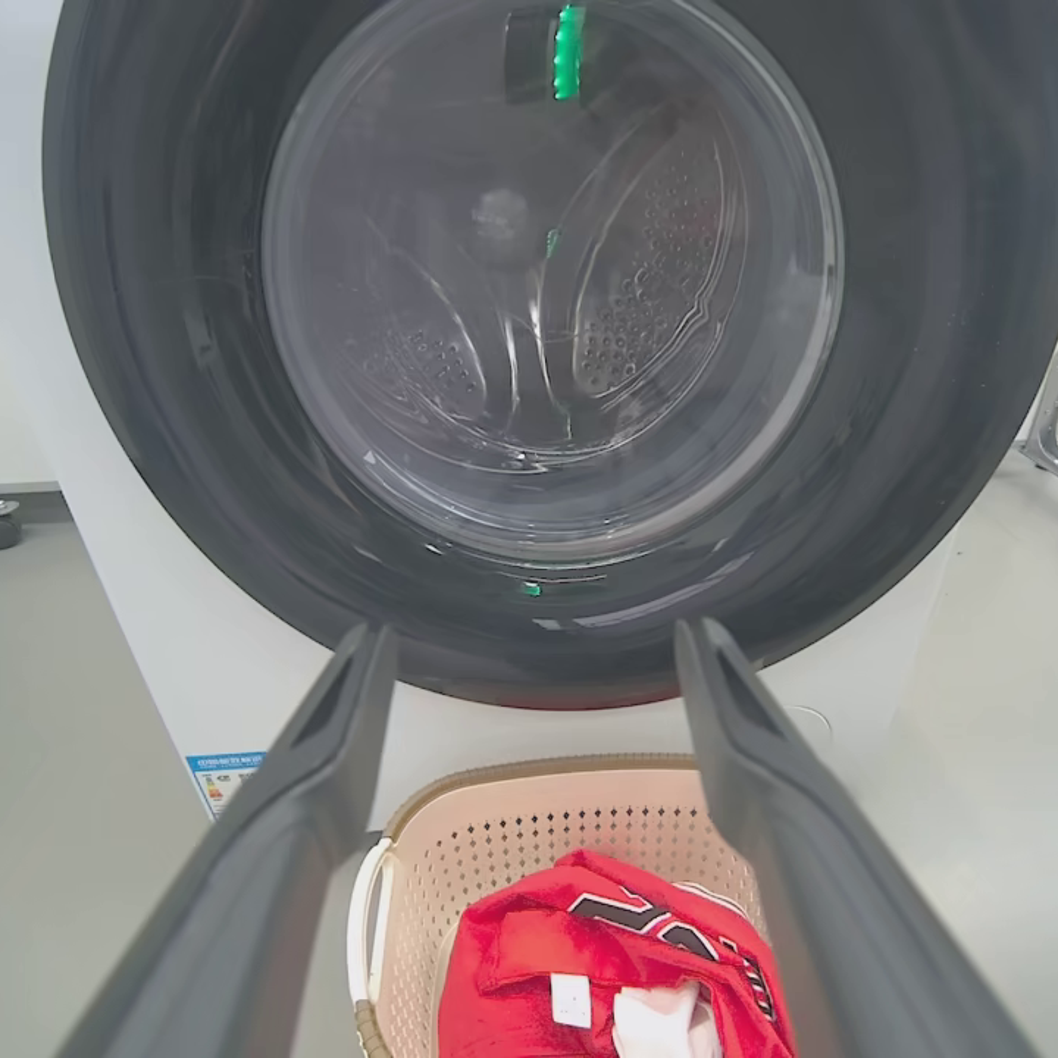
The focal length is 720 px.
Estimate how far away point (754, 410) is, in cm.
43.0
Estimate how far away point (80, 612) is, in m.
0.877
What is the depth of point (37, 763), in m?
0.689
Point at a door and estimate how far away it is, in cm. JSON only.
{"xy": [172, 369], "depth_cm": 36.3}
